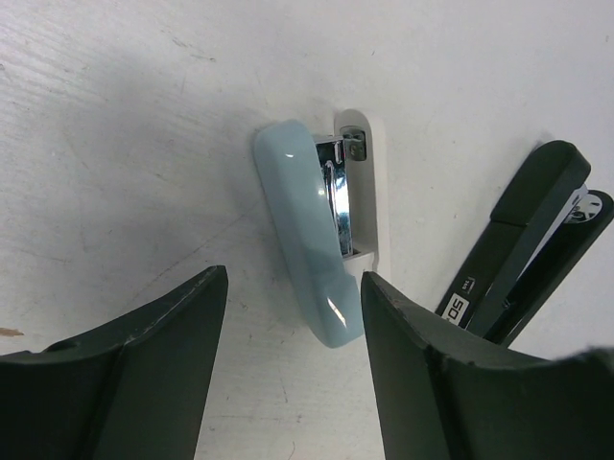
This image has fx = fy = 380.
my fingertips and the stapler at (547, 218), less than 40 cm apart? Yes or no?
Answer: yes
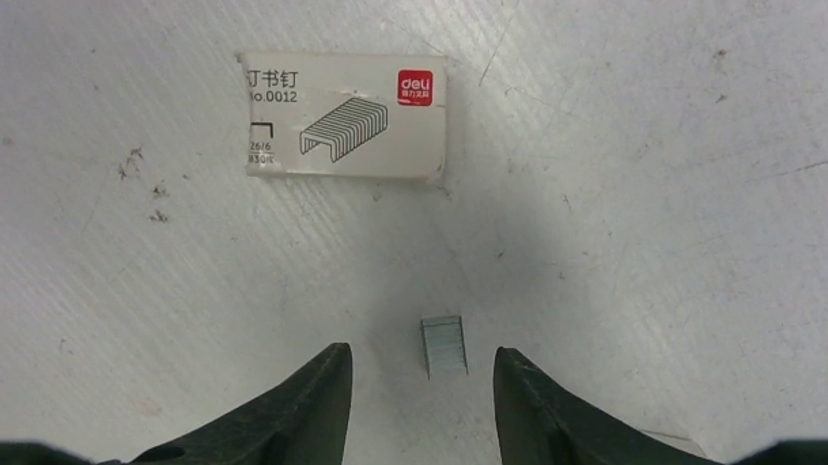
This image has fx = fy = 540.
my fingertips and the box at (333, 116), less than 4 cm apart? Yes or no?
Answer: no
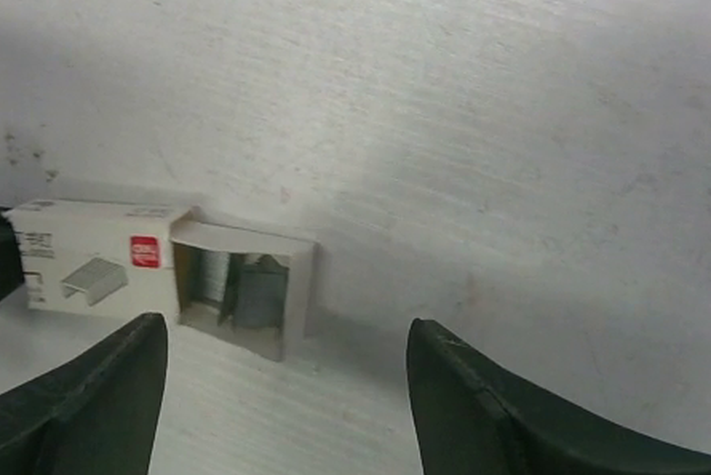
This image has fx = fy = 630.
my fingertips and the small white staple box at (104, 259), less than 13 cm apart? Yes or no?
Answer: yes
